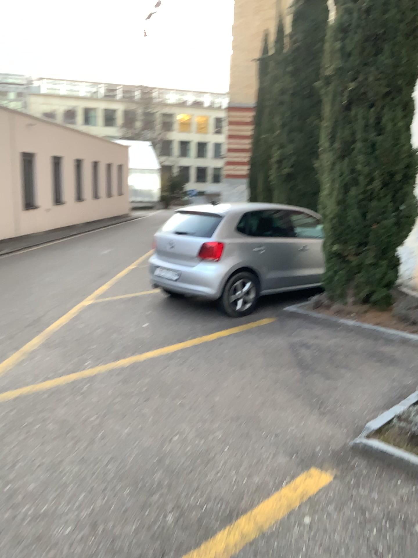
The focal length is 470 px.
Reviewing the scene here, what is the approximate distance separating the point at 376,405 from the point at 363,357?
4.01 ft

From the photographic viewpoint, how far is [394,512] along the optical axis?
2.39m

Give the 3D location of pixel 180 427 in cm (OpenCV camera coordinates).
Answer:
(-19, 106, 321)

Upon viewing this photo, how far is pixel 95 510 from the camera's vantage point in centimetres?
235

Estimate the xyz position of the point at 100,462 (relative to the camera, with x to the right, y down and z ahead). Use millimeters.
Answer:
(-643, 1126, 2773)

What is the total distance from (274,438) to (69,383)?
1827 mm

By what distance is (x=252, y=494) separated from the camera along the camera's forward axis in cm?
246

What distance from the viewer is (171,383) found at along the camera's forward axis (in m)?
3.95

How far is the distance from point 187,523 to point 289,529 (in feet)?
1.63

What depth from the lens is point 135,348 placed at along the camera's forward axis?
489 centimetres

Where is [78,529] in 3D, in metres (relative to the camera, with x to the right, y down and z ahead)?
(-0.62, 1.22, 2.21)

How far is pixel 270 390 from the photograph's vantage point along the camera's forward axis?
3873 mm

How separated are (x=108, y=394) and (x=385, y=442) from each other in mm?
2062

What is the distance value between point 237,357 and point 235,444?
172cm

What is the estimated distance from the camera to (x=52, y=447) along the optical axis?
9.61ft

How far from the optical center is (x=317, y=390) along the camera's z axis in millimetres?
3875

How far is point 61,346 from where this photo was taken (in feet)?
16.0
